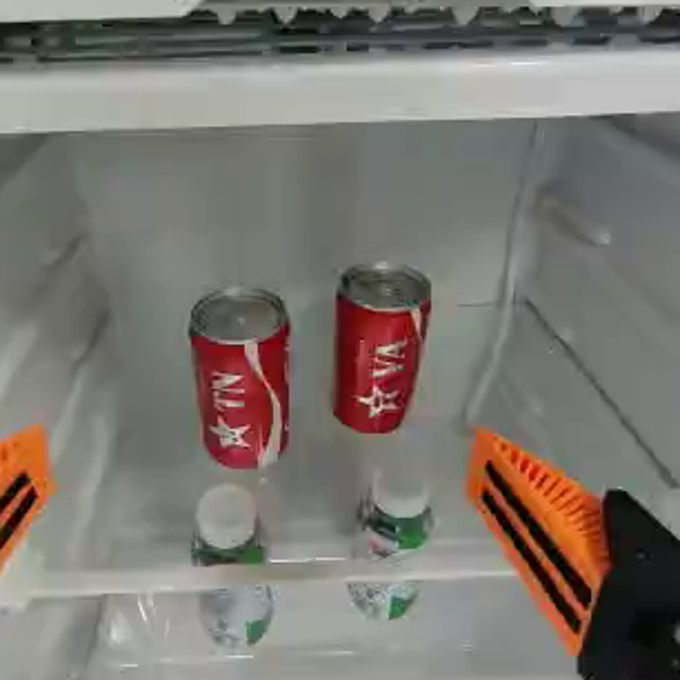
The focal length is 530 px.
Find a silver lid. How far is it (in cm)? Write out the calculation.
Pixel: (236, 312)
Endpoints: (192, 315), (285, 315)
Apparent size = 285 − 192 = 93 px
Real size ≈ 5.3 cm
Distance from the camera = focal length × real size ÷ apparent size = 530 × 5.3 ÷ 93 = 30.2 cm
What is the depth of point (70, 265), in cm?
40.8
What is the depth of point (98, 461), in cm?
45.6
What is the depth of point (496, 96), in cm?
15.0
